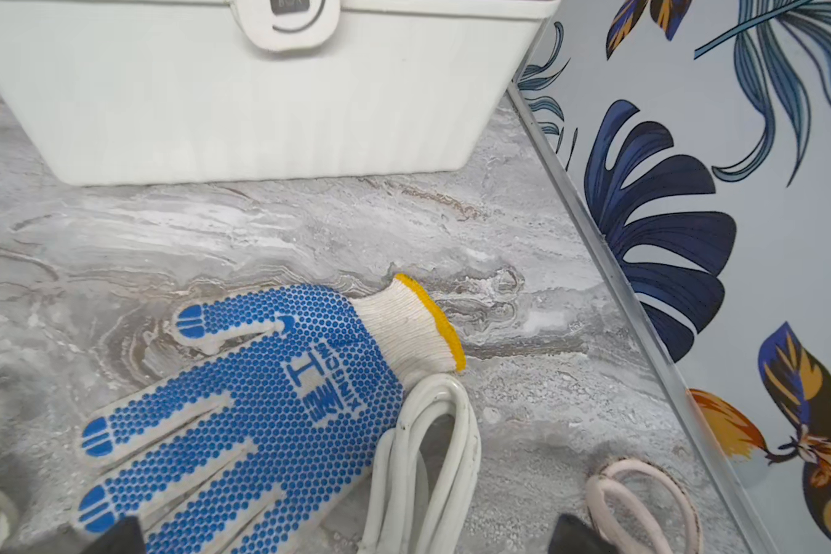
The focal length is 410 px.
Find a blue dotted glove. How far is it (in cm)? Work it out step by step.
Pixel: (266, 418)
Endpoints: (191, 368), (338, 501)
Apparent size = √((338 − 191)² + (501 − 368)²) = 198 px
Actual size ≈ 10.7 cm
Distance from the camera = focal length × actual size / apparent size = 410 × 10.7 / 198 = 22.2 cm
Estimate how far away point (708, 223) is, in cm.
31.4
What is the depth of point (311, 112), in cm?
27.0
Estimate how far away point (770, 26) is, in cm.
26.9
